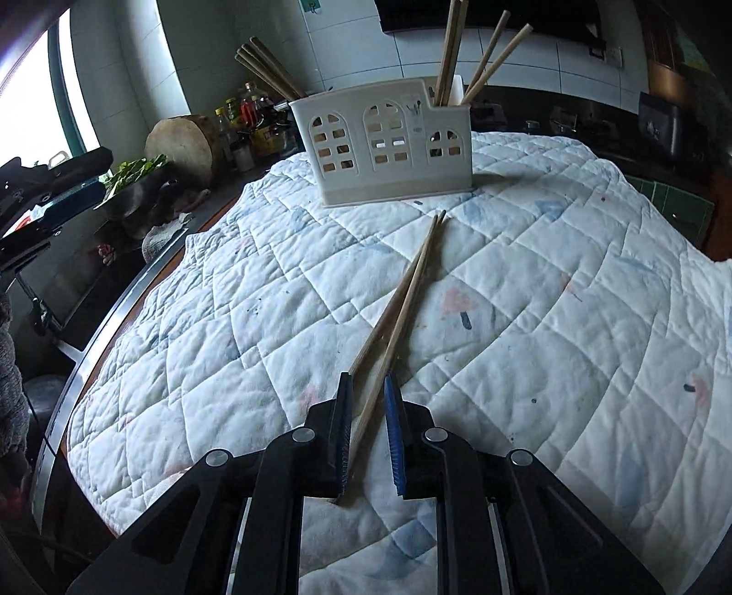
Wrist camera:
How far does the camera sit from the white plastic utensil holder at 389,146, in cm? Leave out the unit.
26.6
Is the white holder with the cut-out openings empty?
No, it has sticks in it.
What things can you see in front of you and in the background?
Chopsticks, white holder, quilted cloth, bottles, leafy greens, round wooden board, tiled wall, gripper jaws
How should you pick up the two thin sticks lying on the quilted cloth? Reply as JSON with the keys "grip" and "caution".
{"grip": "close the jaws gently across both sticks near their middle", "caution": "avoid pinching the cloth underneath or squeezing hard enough to snap them"}
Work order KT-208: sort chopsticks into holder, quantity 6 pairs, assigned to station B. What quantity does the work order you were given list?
6 pairs
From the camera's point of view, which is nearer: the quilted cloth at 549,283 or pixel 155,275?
quilted cloth at 549,283
